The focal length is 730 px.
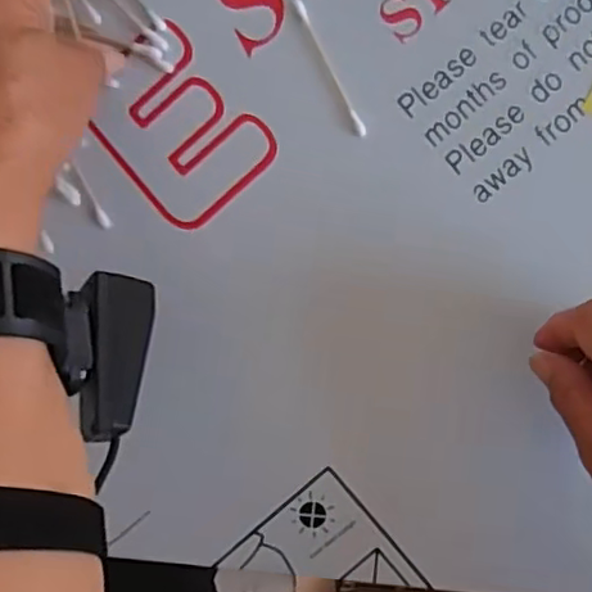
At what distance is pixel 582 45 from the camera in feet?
1.160

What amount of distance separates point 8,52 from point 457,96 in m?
0.192

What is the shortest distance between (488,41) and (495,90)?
0.077 feet

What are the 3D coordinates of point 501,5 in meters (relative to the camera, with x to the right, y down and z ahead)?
(0.103, -0.142, 0.365)

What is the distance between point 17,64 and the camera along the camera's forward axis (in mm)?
332

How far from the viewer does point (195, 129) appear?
0.405m

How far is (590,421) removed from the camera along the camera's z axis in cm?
27.8

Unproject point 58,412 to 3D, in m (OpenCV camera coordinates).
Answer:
(-0.085, 0.045, 0.298)

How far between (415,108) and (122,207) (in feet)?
0.518

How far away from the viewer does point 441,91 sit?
1.220 ft

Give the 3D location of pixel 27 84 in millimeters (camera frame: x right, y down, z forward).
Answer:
(-100, -81, 333)

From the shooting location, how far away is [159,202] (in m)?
0.407

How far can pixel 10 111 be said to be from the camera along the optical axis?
326mm

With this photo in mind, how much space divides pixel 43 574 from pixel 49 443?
0.048 m

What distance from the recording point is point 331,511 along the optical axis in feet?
1.244

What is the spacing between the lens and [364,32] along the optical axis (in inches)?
15.07
